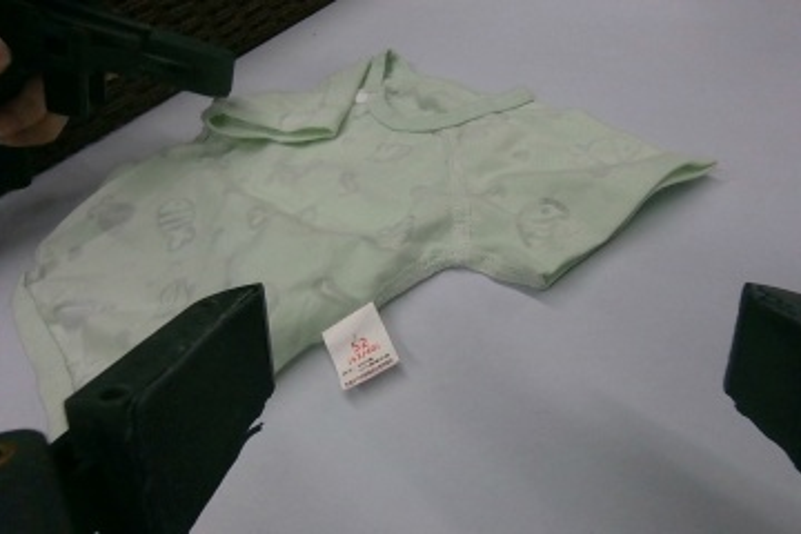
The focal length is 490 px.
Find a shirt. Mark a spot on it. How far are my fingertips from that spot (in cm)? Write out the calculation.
Where the fingertips would meet: pixel (491, 294), depth ≈ 11.2 cm
Shirt: pixel (350, 210), depth ≈ 21.2 cm
Ahead = object depth − fingertip depth = 21.2 − 11.2 = 10.0 cm
Right of the fingertips ≈ -5.4 cm
Down from the fingertips ≈ -3.1 cm
Total distance = √(ahead² + right² + down²) = √(10.0² + (-5.4)² + (-3.1)²) = 11.8 cm
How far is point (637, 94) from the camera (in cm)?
22.8
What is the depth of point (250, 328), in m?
0.083
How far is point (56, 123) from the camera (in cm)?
25.9
